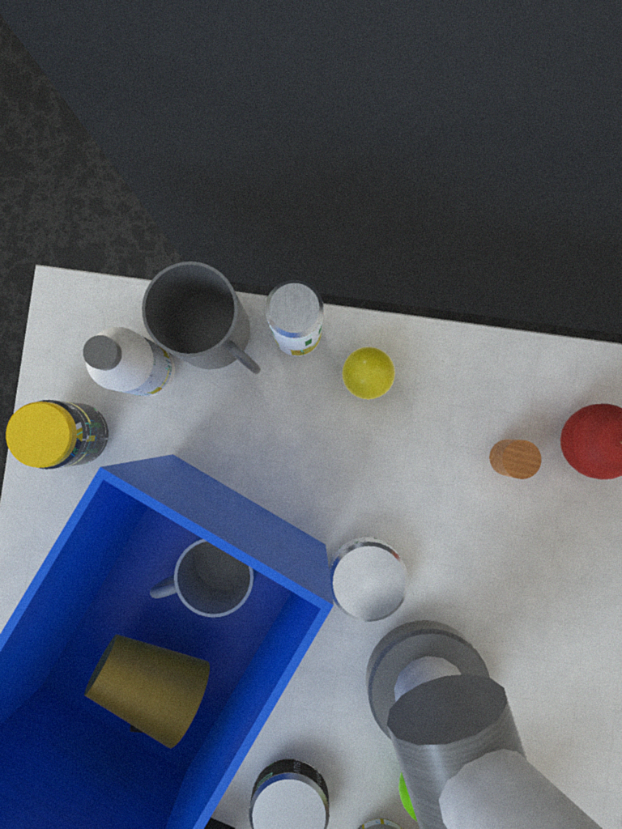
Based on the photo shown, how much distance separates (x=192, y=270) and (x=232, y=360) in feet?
0.374

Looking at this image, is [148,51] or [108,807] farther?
[148,51]

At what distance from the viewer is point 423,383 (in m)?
0.638

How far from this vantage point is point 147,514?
630 mm

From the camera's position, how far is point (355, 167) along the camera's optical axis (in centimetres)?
74.6

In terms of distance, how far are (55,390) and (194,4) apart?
0.408m

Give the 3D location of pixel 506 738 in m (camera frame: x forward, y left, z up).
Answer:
(0.422, -0.147, -0.243)

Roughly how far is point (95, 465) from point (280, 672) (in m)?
0.335

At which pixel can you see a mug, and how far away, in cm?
[198,316], 63.5 cm

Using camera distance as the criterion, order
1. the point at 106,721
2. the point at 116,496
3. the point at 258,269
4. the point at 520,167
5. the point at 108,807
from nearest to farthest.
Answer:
the point at 116,496 < the point at 108,807 < the point at 106,721 < the point at 520,167 < the point at 258,269

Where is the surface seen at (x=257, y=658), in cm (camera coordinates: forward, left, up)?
(58.9, 5.6, -25.6)

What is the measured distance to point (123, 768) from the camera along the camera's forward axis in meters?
0.575

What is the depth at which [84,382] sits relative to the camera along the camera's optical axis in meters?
0.637

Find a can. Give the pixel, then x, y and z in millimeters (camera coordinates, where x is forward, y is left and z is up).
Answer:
[368, 579], at (597, -61, -175)

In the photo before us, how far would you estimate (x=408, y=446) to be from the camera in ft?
2.085

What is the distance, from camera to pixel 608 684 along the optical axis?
2.061 ft

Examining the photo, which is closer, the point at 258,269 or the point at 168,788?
the point at 168,788

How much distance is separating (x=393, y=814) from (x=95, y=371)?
1.882 ft

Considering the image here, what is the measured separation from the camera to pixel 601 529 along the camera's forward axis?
633mm
